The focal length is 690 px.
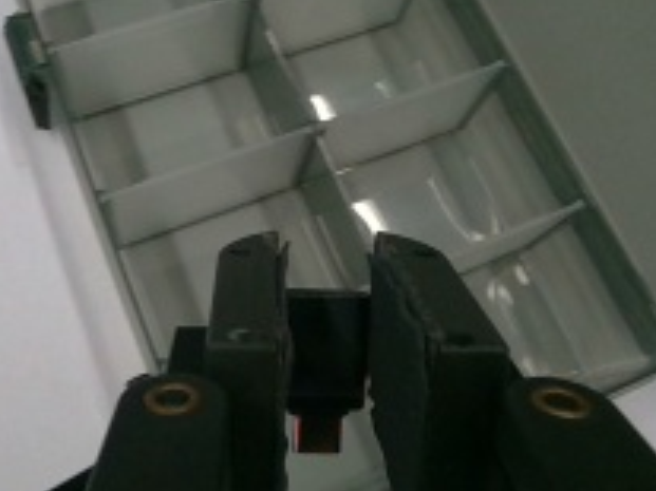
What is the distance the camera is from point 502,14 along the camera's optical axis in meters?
0.266

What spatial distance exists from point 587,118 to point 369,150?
8.7cm

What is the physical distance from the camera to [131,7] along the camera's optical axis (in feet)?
0.795

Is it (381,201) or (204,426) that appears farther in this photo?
(381,201)

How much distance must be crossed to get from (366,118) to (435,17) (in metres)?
0.076

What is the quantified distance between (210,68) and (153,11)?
3.6 cm

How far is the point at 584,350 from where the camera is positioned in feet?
0.765

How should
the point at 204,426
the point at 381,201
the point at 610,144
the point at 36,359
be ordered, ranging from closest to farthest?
the point at 204,426 < the point at 36,359 < the point at 381,201 < the point at 610,144

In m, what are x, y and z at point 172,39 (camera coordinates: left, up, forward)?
(0.048, 0.064, 0.208)

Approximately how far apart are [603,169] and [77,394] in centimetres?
19.4

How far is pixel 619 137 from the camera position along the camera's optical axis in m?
0.260

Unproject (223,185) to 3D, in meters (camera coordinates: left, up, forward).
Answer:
(0.031, 0.018, 0.203)

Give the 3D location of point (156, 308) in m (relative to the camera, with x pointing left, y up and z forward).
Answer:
(0.054, -0.020, 0.213)

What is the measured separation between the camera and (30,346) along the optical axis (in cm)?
20.3

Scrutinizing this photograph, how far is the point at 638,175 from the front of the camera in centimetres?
25.6

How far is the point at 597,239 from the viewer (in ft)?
0.675

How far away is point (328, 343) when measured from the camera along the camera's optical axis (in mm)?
89

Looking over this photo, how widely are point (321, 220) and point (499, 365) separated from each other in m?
0.159

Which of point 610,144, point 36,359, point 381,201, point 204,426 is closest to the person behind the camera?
point 204,426

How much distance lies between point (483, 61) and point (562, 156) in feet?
0.136

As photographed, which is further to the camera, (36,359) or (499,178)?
(499,178)

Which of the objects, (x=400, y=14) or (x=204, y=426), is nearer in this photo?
(x=204, y=426)

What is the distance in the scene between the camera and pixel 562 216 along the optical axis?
0.206 m
